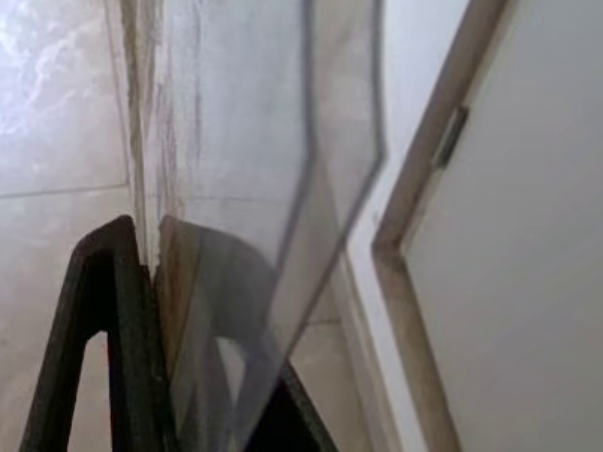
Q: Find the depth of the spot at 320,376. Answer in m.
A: The spot at 320,376 is at a depth of 1.443 m.
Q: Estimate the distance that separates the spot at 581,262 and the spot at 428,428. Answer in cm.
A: As the crow flies, the spot at 581,262 to the spot at 428,428 is 40.1 cm.
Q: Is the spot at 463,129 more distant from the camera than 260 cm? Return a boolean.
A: false
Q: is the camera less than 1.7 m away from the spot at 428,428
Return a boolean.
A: true
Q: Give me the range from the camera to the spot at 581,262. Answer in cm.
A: Along the camera's viewing axis, the spot at 581,262 is 92.9 cm out.
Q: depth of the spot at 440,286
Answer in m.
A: In this image, the depth of the spot at 440,286 is roughly 1.250 m.
